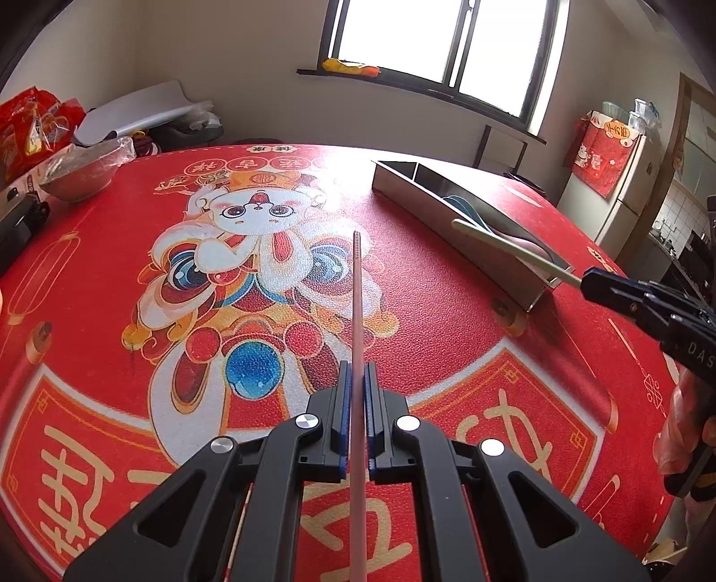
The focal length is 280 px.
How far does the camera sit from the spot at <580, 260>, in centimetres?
36.7cm, roughly.

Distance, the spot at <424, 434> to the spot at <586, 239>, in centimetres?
Looks like 69.2cm.

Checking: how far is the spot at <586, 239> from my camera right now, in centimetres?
Its depth is about 47.7cm.

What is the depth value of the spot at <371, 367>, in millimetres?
114mm.

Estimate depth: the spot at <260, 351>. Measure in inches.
I'd say 6.2in.

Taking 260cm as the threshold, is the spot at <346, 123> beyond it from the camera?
No

